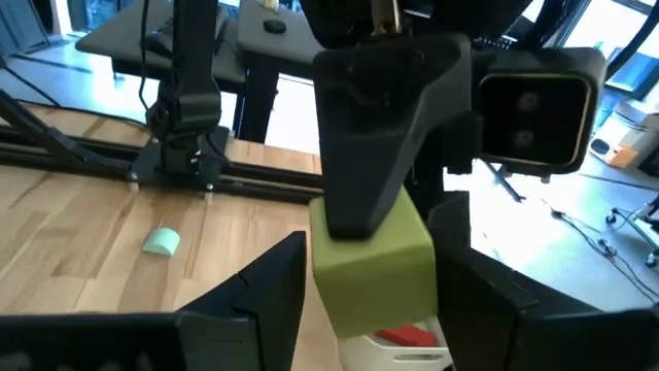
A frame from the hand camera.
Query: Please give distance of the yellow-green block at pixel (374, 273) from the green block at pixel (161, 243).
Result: 42.0 centimetres.
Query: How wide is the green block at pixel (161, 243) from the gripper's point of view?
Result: 3.8 centimetres.
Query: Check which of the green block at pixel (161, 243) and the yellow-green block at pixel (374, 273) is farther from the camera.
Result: The green block.
